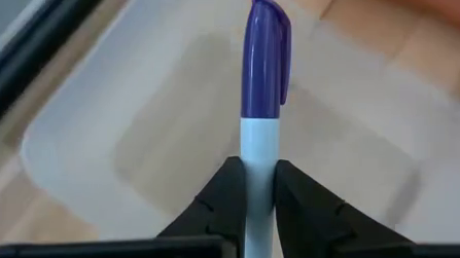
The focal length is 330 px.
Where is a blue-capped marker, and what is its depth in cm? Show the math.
Location: (266, 63)
Opposite edges: (240, 135), (277, 137)
Size in pixels = sqrt((277 - 240)**2 + (137 - 135)**2) = 37 px
True size ~ 1.1 cm
Depth = focal length * true size / size in pixels = 330 * 1.1 / 37 = 9.8 cm
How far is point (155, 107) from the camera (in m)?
0.21
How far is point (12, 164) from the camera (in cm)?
20.8
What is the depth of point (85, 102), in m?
0.21
